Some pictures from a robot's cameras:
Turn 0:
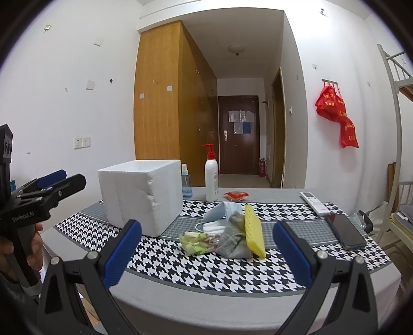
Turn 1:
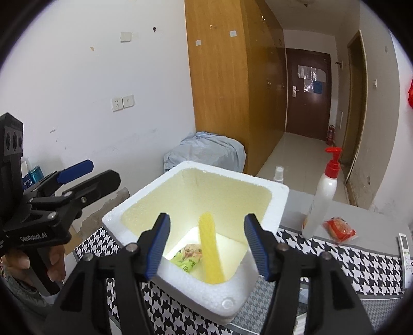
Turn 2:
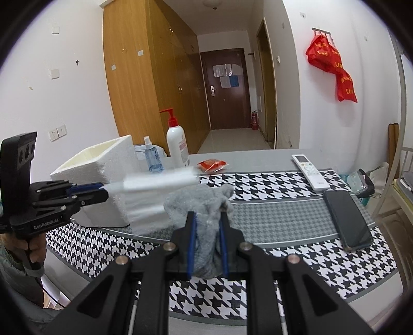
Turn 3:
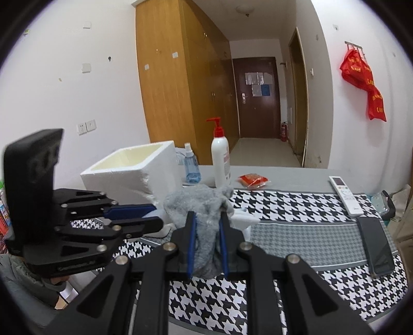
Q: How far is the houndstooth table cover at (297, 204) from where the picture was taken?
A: That's 13.5 inches.
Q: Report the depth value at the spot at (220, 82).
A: It's about 88.4 inches away.
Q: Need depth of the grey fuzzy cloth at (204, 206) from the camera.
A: It's roughly 5.1 inches from the lens.
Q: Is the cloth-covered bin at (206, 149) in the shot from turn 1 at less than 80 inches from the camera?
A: yes
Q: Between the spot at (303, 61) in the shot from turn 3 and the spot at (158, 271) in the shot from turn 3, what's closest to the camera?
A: That's the spot at (158, 271) in the shot from turn 3.
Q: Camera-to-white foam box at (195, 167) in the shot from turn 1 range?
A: Looks like 10.0 inches.
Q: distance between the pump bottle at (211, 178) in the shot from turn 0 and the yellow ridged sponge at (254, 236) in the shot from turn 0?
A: The distance is about 11.6 inches.
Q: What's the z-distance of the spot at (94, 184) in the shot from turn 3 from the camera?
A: Its depth is about 10.3 inches.
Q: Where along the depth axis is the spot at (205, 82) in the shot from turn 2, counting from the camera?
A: Its depth is about 131.2 inches.
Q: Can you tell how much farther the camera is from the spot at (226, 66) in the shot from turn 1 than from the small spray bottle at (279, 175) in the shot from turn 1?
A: By about 31.6 inches.
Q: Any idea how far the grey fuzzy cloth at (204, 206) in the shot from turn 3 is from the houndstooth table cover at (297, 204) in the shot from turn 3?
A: Looks like 12.4 inches.
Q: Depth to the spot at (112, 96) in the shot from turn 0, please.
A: Roughly 49.3 inches from the viewpoint.
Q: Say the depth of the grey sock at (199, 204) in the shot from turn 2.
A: Somewhere near 5.2 inches.
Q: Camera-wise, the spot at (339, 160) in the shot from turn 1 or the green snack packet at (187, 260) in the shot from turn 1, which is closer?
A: The green snack packet at (187, 260) in the shot from turn 1 is the nearer one.
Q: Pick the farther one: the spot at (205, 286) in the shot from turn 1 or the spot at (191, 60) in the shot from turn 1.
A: I'd go with the spot at (191, 60) in the shot from turn 1.
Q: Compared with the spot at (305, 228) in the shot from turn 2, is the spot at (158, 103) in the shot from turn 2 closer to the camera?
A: no
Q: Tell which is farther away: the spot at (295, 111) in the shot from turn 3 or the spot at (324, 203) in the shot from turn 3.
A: Farther: the spot at (295, 111) in the shot from turn 3
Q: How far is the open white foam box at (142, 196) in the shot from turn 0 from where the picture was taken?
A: Close to 12.7 inches.
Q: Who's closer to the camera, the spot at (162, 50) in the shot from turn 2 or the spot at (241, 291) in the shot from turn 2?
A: The spot at (241, 291) in the shot from turn 2 is closer.
